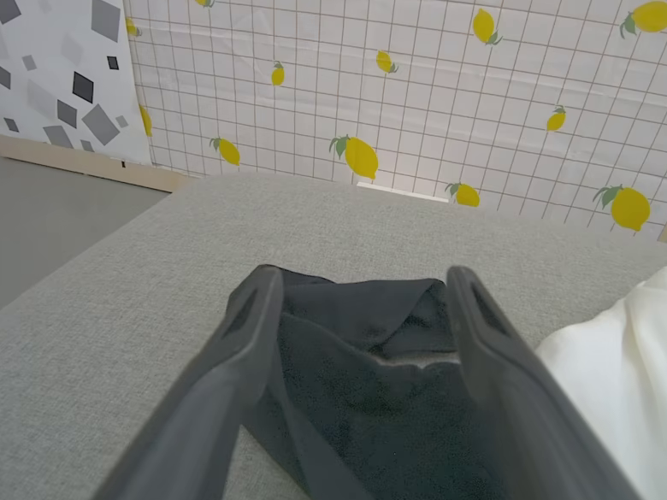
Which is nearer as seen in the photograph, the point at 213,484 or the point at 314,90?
the point at 213,484

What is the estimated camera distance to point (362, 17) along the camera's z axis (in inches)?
31.20

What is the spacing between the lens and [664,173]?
2.568 feet

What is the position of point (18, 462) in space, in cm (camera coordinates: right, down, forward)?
(-14.4, 9.7, 18.9)

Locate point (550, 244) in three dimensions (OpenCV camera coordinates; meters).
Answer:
(0.194, -0.005, 0.361)

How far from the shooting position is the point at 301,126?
0.938m

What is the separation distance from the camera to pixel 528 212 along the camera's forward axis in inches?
35.09

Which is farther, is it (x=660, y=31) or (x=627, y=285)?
(x=660, y=31)

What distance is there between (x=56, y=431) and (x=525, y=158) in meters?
0.878

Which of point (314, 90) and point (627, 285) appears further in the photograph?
point (314, 90)

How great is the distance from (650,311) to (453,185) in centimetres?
71.7

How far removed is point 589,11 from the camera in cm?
69.1

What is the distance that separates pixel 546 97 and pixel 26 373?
2.868ft

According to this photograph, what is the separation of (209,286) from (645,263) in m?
0.360

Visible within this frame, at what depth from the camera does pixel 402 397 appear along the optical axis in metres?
0.210

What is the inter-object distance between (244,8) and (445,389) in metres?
0.876

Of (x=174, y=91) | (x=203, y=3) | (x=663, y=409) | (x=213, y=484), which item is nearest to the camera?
(x=213, y=484)

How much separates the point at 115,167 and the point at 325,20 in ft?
2.284

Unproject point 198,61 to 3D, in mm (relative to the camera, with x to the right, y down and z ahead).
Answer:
(-295, -417, 923)

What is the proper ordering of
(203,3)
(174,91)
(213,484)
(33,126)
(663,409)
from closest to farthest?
(213,484), (663,409), (203,3), (174,91), (33,126)

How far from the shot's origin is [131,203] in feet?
3.527

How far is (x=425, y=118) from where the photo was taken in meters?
0.855

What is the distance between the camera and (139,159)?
3.603 feet
